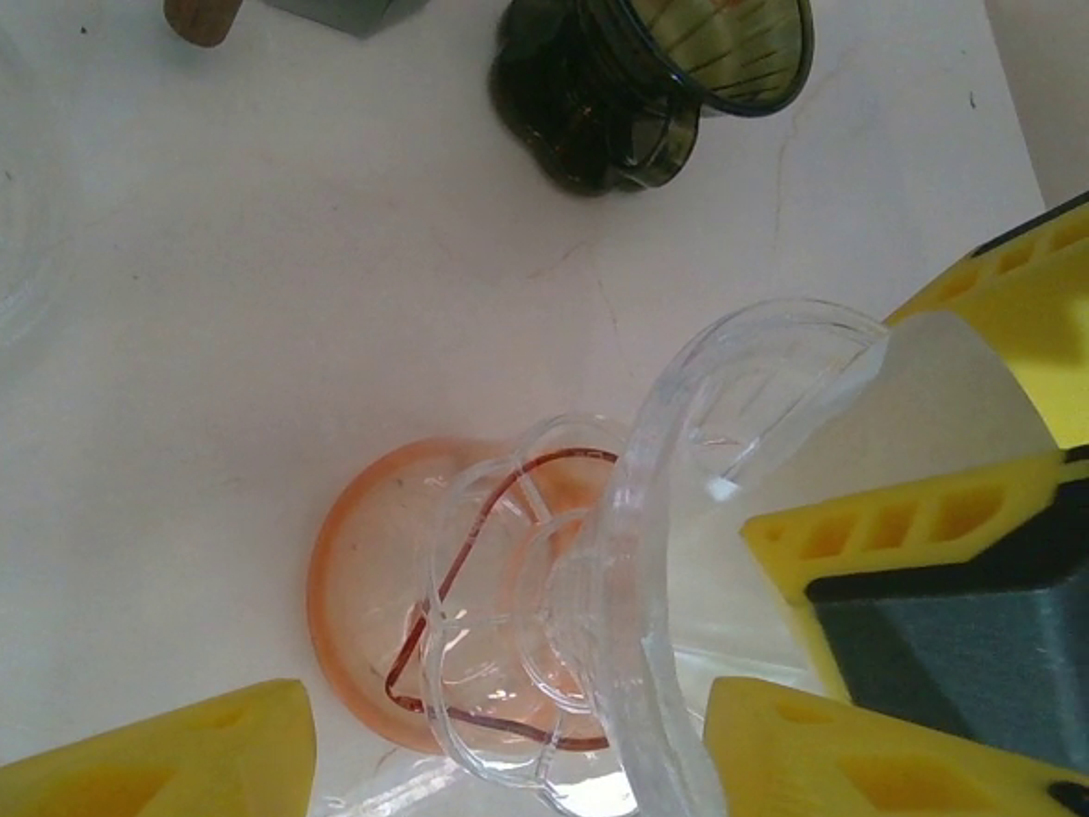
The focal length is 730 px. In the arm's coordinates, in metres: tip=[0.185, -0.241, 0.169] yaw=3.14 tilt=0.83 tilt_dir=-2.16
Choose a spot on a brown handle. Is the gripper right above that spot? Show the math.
Brown handle: at (197, 32)
Going straight down, the gripper lands at: (251, 650)
Error right in the image ≈ -0.033 m
Error up in the image ≈ 0.188 m
Image right, in the arm's axes = (cos(yaw), sin(yaw)) = (cos(3.14), sin(3.14)) = (-1.000, 0.002)
Image up, in the arm's axes = (-sin(yaw), cos(yaw)) = (-0.002, -1.000)
Move = error right * image right + error up * image up = -0.033 * (-1.000, 0.002) + 0.188 * (-0.002, -1.000) = (0.033, -0.188) m
Target = tip + move = (0.185, -0.241) + (0.033, -0.188) = (0.218, -0.429) m
Length of the move = sqrt(0.033^2 + (-0.188)^2) = 0.191 m
Lined up (within 0.02 m)? 0.191 >= 0.02, so no
